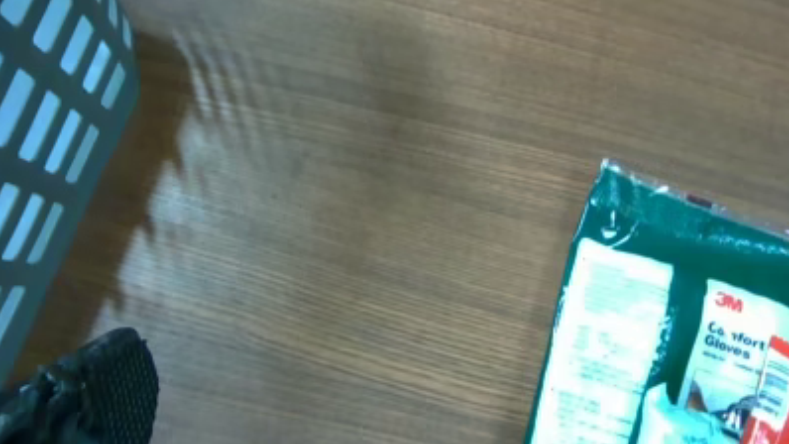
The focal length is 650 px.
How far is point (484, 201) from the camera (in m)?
0.35
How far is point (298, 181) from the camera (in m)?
0.34
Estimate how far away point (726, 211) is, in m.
0.37
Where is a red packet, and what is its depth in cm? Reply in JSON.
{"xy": [778, 429], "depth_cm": 32.8}
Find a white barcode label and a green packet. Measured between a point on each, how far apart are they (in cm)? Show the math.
White barcode label: at (778, 383), depth ≈ 33.5 cm
Green packet: at (684, 284), depth ≈ 34.2 cm
Offset across the image ≈ 6.9 cm
Depth offset = 34.2 − 33.5 = 0.7 cm
Straight-line distance = √(offset across the image² + depth offset²) = √(6.9² + 0.7²) = 6.9 cm
